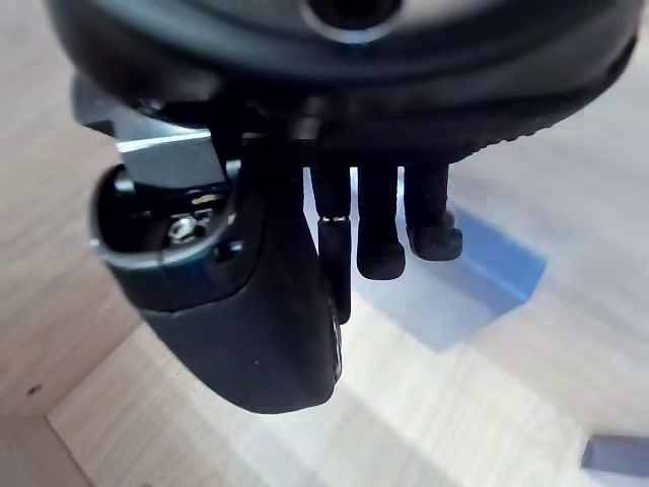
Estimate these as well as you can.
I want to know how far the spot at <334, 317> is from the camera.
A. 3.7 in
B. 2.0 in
A
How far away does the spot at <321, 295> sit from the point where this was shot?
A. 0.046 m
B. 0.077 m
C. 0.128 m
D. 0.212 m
B
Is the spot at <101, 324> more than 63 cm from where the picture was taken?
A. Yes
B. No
B
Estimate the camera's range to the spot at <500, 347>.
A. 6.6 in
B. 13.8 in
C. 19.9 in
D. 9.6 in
B
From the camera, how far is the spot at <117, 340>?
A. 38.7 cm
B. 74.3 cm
A
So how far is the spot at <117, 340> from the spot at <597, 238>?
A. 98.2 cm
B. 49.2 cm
B
